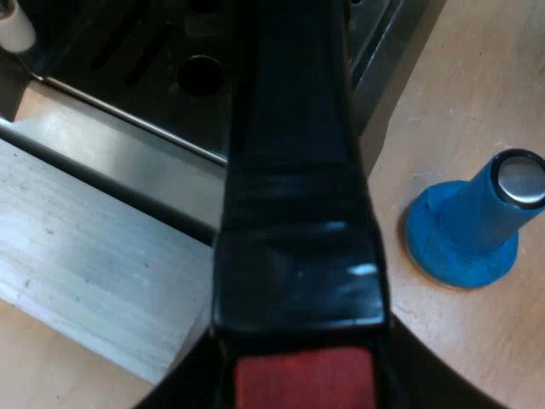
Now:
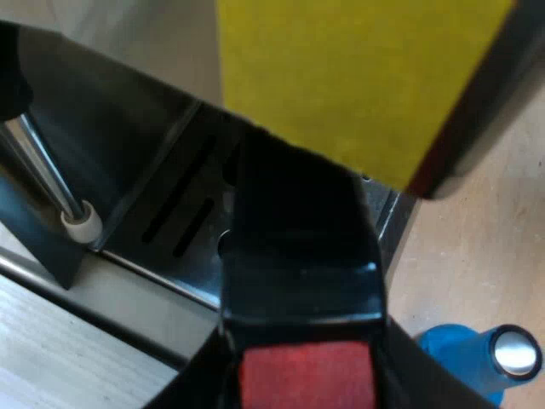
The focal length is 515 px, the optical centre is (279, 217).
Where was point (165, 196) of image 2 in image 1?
[121, 23]
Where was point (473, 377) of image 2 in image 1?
[474, 221]
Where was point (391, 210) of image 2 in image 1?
[382, 37]
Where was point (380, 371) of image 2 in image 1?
on the gripper
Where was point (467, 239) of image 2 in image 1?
[479, 96]
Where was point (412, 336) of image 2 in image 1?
[411, 197]
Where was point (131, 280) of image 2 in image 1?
[79, 110]
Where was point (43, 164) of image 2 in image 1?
out of view
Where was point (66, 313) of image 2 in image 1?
[7, 144]
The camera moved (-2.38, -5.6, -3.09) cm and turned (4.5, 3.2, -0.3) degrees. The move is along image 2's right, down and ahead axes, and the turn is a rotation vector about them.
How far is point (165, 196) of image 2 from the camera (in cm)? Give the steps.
In image 1: (121, 23)
Lens distortion: small
Without the rotation = (121, 23) rotated by (-4.5, -3.2, 0.3) degrees = (94, 64)
Parallax in y = 64 - 196 = -132 px
Pixels from centre = 64 - 217 = -153 px
Depth = (focal length * move down - pixels from centre * move ahead) / parallax = (515 * (-5.6) - (-153) * (-3.09)) / (-132) = (-2884 - 472.77) / (-132) = -3356.77 / (-132) = 25.4 cm
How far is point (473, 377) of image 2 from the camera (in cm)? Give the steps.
In image 1: (474, 221)
Lens distortion: small
Without the rotation = (474, 221) rotated by (-4.5, -3.2, 0.3) degrees = (442, 262)
Parallax in y = 262 - 377 = -115 px
Pixels from centre = 262 - 217 = 45 px
Depth = (focal length * move down - pixels from centre * move ahead) / parallax = (515 * (-5.6) - 45 * (-3.09)) / (-115) = (-2884 - (-139.05)) / (-115) = -2744.95 / (-115) = 23.9 cm
